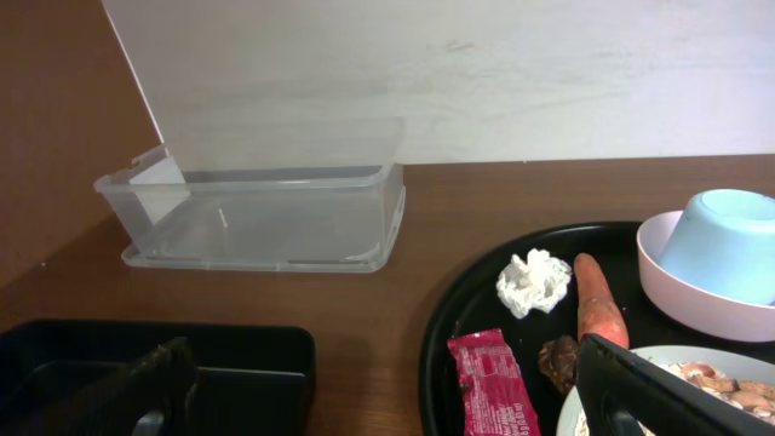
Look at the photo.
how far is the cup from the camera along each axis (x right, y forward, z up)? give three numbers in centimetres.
(22.8, 26.9, -2.2)
